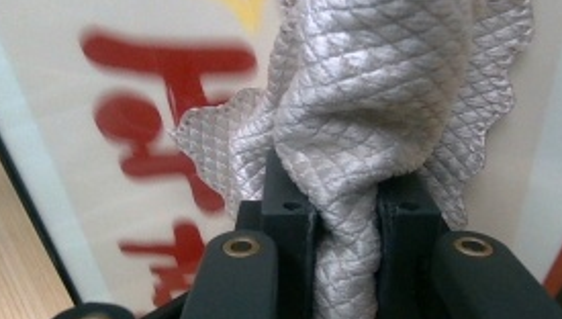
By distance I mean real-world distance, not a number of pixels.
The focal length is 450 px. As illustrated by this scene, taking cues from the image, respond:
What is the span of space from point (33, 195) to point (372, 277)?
100mm

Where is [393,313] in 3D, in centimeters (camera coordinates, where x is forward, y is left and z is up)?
(8.0, -2.0, -2.8)

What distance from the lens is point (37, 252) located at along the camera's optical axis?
219mm

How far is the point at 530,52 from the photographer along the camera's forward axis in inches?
3.16

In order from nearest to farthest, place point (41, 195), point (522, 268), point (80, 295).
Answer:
point (522, 268) < point (41, 195) < point (80, 295)

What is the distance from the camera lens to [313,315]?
0.08 metres

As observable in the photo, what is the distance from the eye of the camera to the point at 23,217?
0.23 metres

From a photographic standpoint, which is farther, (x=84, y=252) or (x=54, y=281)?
(x=54, y=281)

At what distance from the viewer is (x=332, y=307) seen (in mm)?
80

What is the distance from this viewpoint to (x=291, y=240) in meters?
0.08

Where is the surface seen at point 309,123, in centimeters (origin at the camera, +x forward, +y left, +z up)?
(8.1, -0.5, 0.6)

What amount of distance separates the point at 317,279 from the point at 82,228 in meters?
0.09

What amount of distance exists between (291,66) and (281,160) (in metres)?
0.02

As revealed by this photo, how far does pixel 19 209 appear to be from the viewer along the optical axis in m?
0.24

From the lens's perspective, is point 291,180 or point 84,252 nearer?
point 291,180

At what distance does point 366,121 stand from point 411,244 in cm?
2.3

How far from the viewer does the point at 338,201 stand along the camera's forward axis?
0.265 ft

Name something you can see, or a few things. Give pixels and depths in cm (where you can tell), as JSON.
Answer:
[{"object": "bunched white cloth", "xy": [387, 68], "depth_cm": 7.2}, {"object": "panda board", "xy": [60, 68]}]
